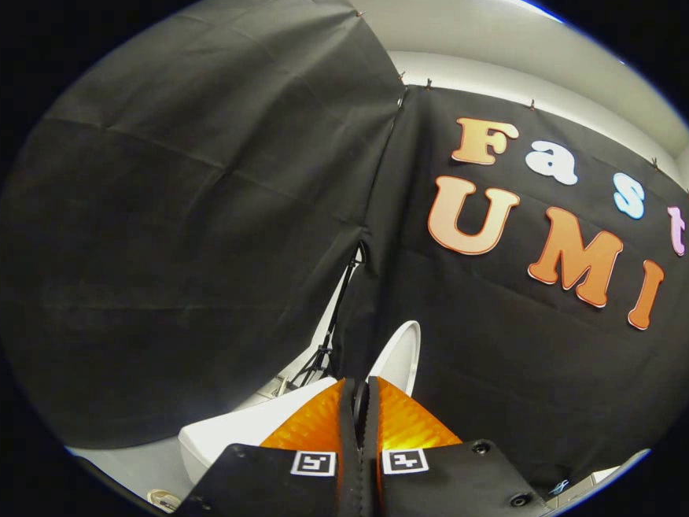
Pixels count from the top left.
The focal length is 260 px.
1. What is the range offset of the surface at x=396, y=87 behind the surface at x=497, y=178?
Around 16.9 centimeters
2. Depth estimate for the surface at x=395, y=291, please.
Around 121.9 centimeters
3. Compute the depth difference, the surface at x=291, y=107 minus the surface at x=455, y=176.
Around -37.8 centimeters
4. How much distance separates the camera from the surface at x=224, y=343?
Around 78.9 centimeters
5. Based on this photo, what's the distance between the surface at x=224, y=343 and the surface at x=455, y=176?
Around 127.3 centimeters
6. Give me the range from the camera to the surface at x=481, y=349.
Around 90.5 centimeters
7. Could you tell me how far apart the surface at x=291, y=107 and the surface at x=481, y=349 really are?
Around 128.6 centimeters
